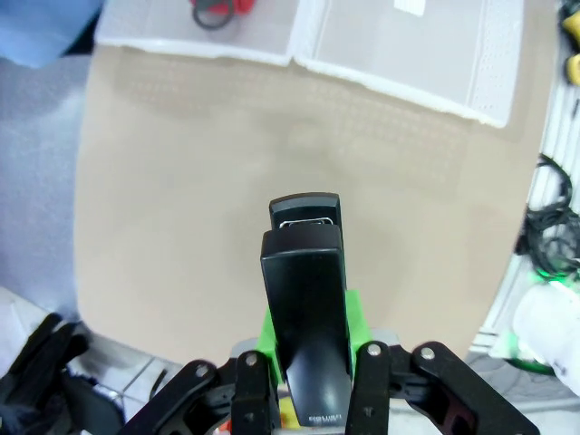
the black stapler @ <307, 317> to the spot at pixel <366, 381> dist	3.3 centimeters.
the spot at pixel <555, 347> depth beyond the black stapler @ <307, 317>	28.7 centimeters.
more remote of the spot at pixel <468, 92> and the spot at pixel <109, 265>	The spot at pixel <109, 265>.
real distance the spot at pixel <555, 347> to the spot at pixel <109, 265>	72.4 centimeters.
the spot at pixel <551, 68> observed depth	30.2 centimeters.
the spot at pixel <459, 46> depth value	31.1 centimeters.
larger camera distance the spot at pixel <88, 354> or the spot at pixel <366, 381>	The spot at pixel <88, 354>.
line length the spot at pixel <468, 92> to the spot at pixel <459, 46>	5.7 centimeters.
